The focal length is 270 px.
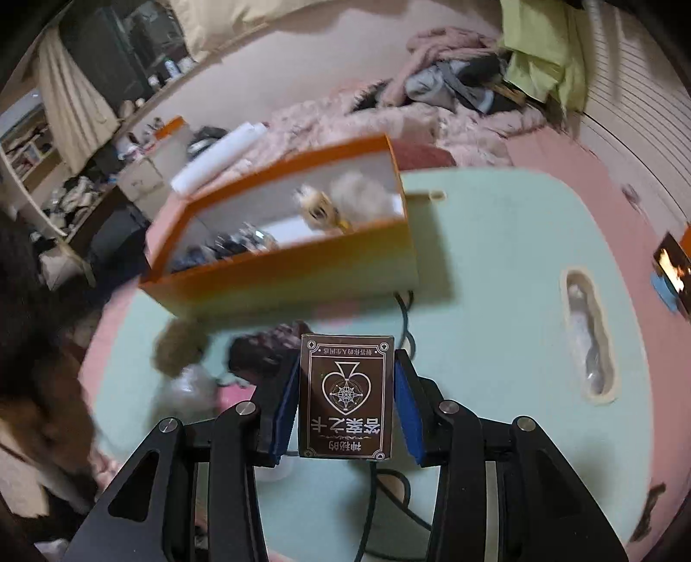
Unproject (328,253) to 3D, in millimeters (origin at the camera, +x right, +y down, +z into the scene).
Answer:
(-9, -22, 159)

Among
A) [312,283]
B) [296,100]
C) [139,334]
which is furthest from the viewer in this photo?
[296,100]

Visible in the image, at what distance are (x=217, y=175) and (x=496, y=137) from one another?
1.10 m

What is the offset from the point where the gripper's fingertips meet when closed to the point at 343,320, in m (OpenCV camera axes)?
(-0.002, -0.014, 0.065)

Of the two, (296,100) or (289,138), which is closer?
(289,138)

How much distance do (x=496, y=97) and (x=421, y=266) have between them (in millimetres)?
749

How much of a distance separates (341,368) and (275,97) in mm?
1362

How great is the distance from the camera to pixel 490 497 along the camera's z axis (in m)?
0.10

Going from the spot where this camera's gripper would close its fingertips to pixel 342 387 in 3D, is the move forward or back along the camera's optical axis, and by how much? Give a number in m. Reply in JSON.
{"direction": "back", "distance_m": 0.028}

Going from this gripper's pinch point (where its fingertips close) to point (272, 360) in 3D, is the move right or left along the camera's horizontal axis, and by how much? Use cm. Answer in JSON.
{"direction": "left", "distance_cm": 4.5}

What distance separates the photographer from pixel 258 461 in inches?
2.47

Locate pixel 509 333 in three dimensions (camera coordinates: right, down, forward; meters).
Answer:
(0.109, 0.029, 0.150)

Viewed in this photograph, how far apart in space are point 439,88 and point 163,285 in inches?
33.24

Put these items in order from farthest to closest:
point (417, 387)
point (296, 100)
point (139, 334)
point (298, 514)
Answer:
1. point (296, 100)
2. point (139, 334)
3. point (298, 514)
4. point (417, 387)

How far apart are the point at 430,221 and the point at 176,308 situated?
0.809 ft

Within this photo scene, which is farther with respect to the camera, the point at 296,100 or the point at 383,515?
the point at 296,100

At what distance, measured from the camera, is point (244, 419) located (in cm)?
6.9

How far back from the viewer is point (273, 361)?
6.21 inches

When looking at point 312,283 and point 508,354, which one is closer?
point 508,354

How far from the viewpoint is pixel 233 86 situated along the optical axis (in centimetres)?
94.7

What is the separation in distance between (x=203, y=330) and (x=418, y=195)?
0.825 feet

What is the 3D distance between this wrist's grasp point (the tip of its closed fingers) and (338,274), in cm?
6.6

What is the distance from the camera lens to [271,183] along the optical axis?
9.89 inches

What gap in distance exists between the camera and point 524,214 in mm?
198

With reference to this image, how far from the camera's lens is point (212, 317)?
0.23 m

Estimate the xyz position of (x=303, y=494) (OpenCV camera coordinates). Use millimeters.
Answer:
(-25, 124, 126)

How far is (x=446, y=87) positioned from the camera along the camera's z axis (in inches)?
23.24
